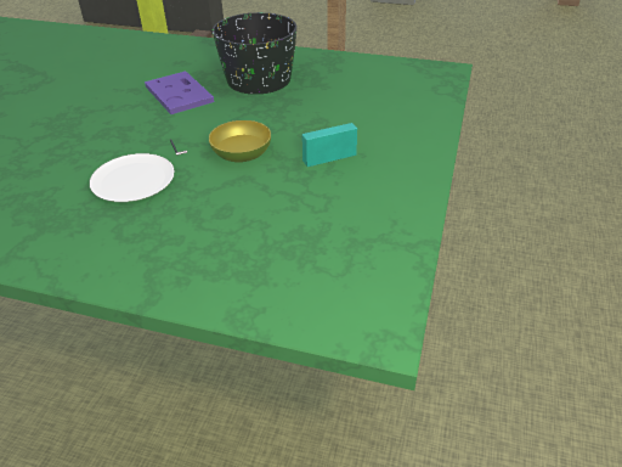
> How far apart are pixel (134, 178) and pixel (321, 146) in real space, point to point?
Approx. 307 millimetres.
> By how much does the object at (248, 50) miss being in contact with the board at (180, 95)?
Approx. 51 millimetres.
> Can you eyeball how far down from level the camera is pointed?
Approx. 41 degrees.
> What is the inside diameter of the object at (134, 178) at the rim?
Approx. 129 millimetres.
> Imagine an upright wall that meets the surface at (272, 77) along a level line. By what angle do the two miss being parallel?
Approx. 10 degrees.
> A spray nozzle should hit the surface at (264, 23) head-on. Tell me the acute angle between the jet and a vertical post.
Approx. 83 degrees.
